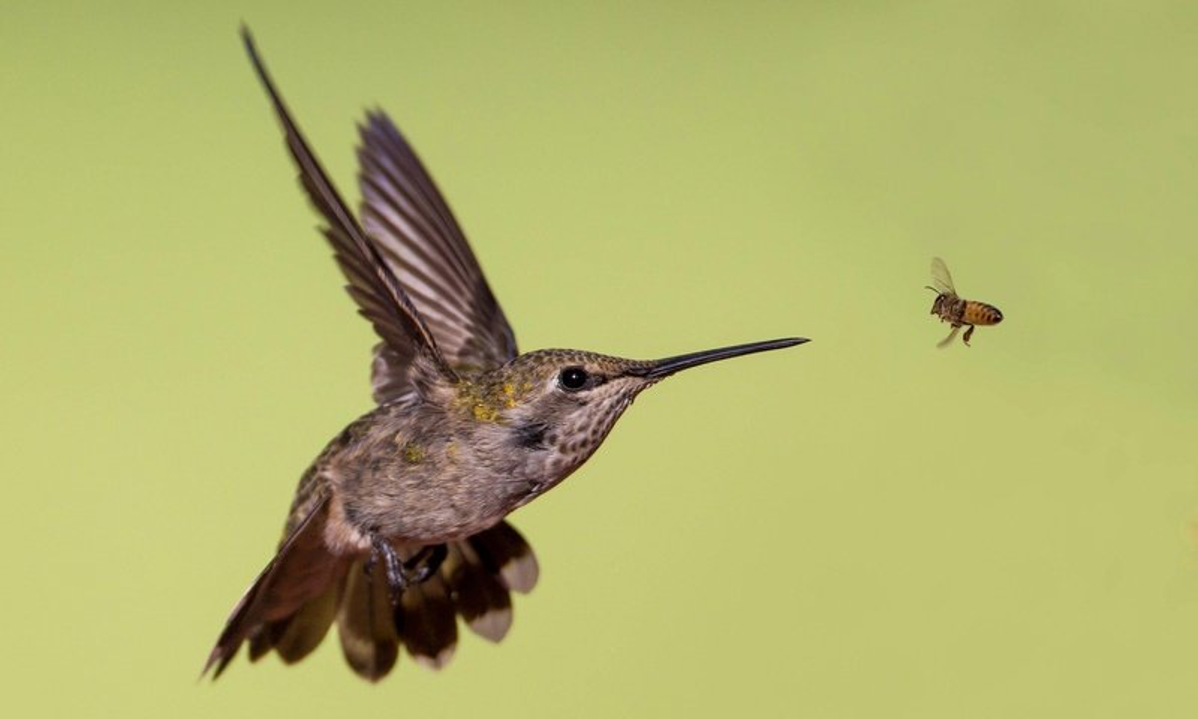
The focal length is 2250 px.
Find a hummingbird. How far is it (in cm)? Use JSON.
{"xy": [423, 435], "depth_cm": 28.6}
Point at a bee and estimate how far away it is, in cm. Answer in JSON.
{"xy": [957, 306], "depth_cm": 27.7}
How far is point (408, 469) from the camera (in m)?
0.283
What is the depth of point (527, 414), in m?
0.271
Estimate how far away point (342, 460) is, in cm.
29.7
